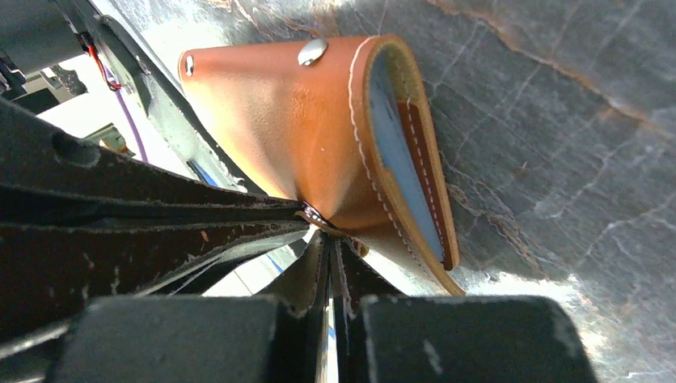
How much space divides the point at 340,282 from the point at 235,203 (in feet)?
0.132

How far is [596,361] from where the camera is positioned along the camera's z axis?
8.4 centimetres

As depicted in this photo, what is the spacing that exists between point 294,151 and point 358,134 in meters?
0.032

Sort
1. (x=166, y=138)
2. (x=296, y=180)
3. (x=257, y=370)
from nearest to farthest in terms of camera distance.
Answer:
(x=257, y=370)
(x=296, y=180)
(x=166, y=138)

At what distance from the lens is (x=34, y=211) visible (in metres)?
0.062

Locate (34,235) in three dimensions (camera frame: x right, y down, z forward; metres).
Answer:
(-0.050, 0.007, 0.056)

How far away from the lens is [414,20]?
0.222 ft

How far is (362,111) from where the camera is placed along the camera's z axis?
0.067 meters

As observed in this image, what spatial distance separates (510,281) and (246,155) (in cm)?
9.6

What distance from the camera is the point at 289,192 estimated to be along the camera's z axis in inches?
4.98

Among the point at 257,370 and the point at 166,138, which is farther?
the point at 166,138

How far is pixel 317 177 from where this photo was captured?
0.324ft

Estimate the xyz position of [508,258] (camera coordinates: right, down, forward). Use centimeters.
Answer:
(4.2, 1.7, 8.6)

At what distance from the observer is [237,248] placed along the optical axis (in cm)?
10.2

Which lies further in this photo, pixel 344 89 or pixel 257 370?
pixel 344 89

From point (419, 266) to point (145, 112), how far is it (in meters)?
0.303

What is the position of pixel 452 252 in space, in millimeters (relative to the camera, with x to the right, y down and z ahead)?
(31, 17, 95)

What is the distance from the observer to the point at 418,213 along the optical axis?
86 millimetres

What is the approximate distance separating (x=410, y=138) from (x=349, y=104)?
0.018 meters

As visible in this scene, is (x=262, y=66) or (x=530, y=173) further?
(x=262, y=66)

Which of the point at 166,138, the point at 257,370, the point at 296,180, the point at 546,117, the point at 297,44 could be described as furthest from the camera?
the point at 166,138

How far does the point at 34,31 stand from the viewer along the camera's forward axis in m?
0.264

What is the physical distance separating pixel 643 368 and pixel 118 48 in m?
0.329
